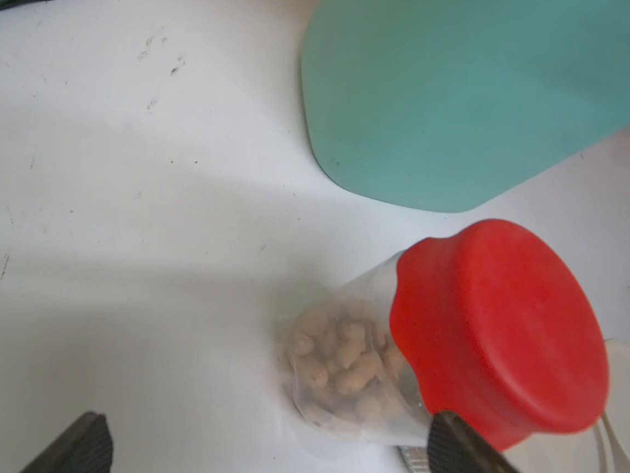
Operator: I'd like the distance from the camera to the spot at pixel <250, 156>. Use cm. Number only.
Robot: 26.3
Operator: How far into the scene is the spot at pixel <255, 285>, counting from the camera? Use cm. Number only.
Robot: 22.4
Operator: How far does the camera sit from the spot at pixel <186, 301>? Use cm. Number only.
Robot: 19.9
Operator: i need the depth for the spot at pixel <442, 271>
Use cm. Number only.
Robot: 12.9
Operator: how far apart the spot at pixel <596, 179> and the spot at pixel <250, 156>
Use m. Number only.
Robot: 0.497
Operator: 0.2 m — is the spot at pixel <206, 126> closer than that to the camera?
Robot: Nope
